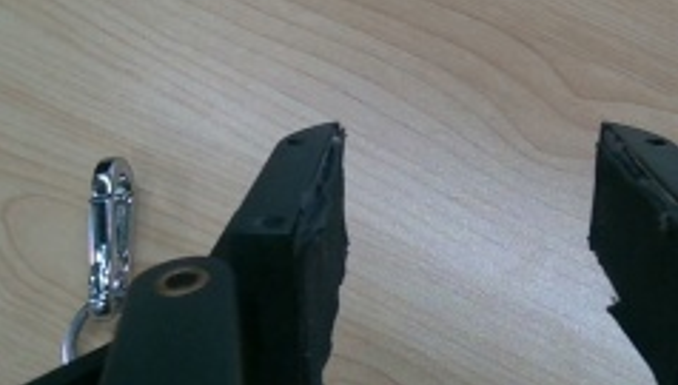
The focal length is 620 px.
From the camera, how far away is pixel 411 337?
17.9 cm

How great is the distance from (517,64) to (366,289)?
3.65 inches

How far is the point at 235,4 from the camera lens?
0.233 meters

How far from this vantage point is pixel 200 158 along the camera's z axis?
8.28 inches

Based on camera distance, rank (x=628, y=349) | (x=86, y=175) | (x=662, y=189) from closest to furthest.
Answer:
(x=662, y=189)
(x=628, y=349)
(x=86, y=175)

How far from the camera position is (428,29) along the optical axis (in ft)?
0.712

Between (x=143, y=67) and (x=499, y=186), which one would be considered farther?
(x=143, y=67)

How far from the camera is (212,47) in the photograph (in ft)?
0.746

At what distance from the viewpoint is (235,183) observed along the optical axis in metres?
0.205

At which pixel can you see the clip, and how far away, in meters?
(106, 246), 0.184 meters

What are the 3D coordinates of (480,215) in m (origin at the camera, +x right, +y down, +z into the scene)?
(0.044, 0.007, 0.189)

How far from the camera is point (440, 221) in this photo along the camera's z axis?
19.0 cm

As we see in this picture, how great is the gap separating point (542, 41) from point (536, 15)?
0.011 metres

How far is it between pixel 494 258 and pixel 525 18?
0.296 feet

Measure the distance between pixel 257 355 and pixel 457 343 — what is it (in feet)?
0.356

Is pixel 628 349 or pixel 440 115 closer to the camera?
pixel 628 349

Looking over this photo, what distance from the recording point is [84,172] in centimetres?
21.5

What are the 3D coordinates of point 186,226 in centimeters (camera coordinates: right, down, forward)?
(-4.6, 1.0, 20.2)
